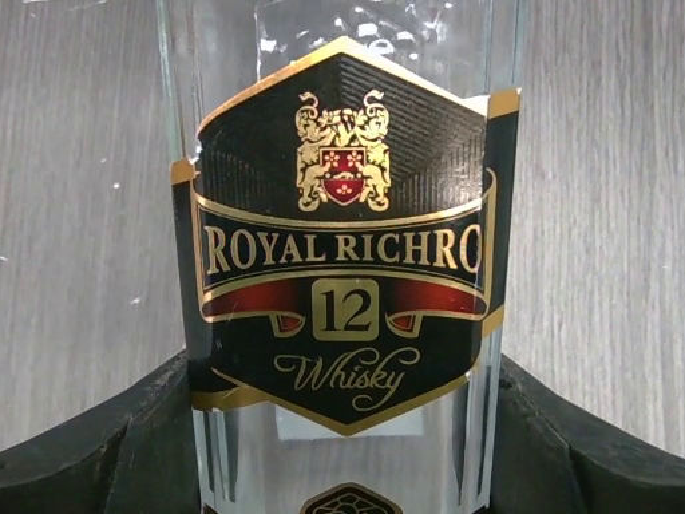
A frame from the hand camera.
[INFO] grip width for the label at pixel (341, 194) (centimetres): 6.3
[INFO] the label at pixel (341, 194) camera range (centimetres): 10.1
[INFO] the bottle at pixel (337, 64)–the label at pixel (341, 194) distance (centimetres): 2.2
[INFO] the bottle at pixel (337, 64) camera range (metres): 0.098
